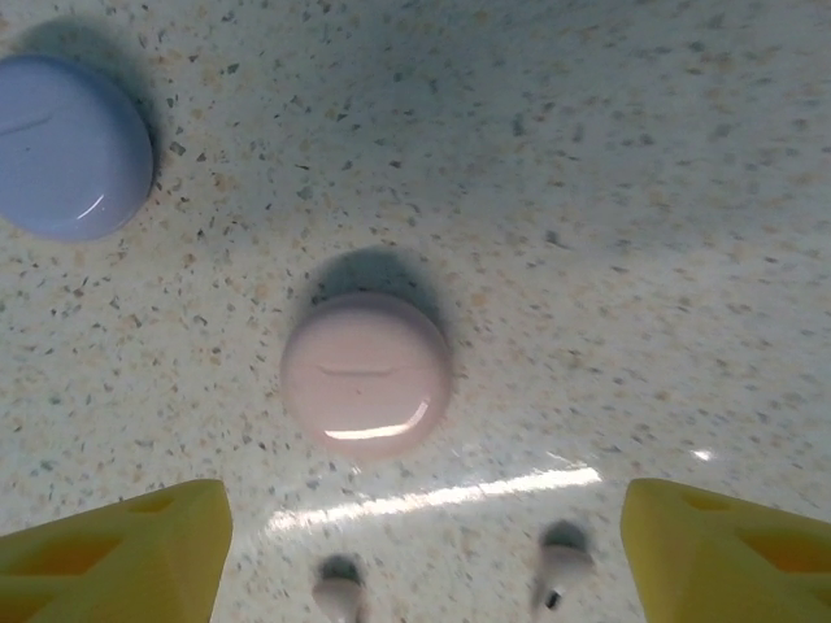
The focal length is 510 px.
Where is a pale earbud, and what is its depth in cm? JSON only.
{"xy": [335, 596], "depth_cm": 17.0}
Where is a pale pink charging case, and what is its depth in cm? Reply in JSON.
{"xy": [365, 369], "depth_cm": 13.6}
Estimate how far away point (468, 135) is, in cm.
13.9
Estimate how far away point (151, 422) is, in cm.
17.0
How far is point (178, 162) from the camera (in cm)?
14.9
